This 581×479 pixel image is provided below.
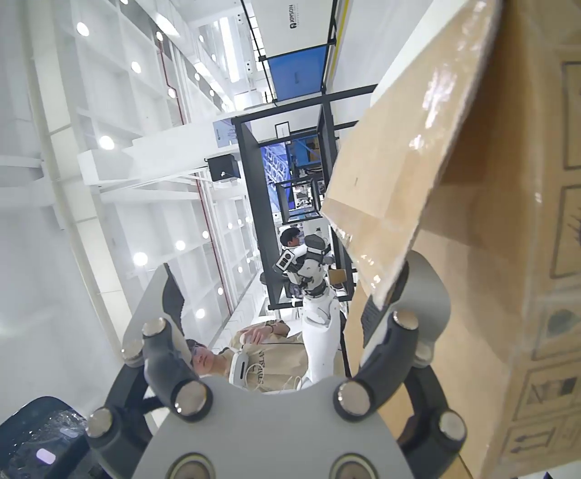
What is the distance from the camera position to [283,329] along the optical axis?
1131 millimetres

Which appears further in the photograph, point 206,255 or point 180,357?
point 206,255

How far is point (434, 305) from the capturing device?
7.5 centimetres

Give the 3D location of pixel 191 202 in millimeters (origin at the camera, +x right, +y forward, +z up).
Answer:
(-2546, 5775, 940)

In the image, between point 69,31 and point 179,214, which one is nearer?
point 69,31

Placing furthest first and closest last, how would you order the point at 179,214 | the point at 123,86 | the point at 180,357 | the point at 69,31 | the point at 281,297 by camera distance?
the point at 179,214 → the point at 123,86 → the point at 69,31 → the point at 281,297 → the point at 180,357

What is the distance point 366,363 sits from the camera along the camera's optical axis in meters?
0.07

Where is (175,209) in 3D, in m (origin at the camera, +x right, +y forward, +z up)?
(-2.682, 5.184, 0.686)

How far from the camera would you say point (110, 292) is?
3299mm

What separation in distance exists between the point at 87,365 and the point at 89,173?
2.66 meters

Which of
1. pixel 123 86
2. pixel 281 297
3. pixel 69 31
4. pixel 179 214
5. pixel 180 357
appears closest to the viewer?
pixel 180 357

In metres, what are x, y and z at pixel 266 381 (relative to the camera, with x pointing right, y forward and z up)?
(-0.093, 0.965, -0.637)

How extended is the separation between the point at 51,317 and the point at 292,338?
3.23 m

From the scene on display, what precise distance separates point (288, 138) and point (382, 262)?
1.07m

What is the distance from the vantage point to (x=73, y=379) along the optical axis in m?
2.56

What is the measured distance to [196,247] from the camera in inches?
221.90

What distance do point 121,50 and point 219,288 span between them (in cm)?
542.6

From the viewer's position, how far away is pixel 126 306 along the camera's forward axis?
3.38m

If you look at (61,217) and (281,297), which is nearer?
(281,297)

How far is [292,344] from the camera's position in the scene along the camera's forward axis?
1.06 meters

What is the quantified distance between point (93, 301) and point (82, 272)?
45.3 centimetres

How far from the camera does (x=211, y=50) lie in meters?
4.72

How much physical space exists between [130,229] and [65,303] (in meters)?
1.64
